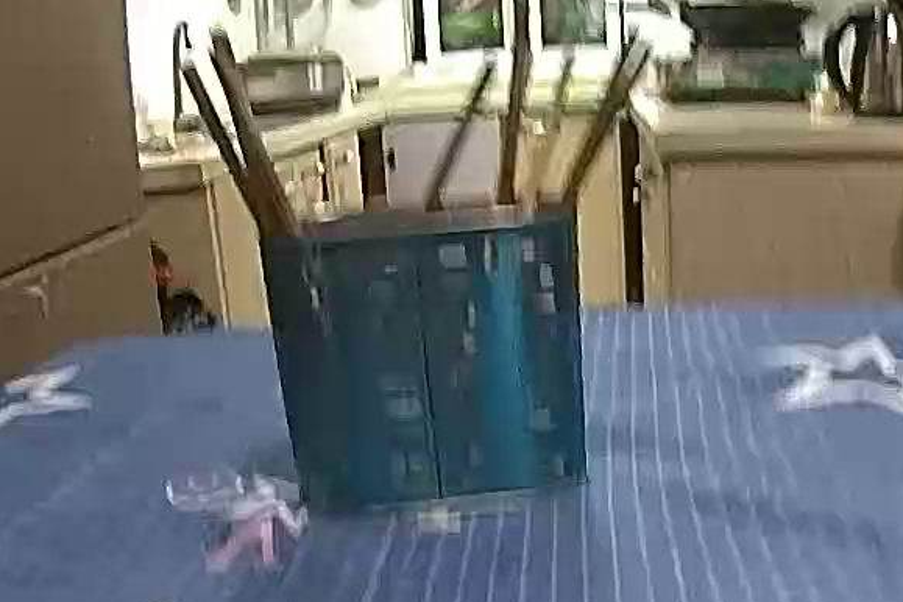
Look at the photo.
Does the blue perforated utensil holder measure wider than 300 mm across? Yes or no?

no

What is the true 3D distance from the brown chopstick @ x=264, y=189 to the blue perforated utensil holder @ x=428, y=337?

about 101 mm

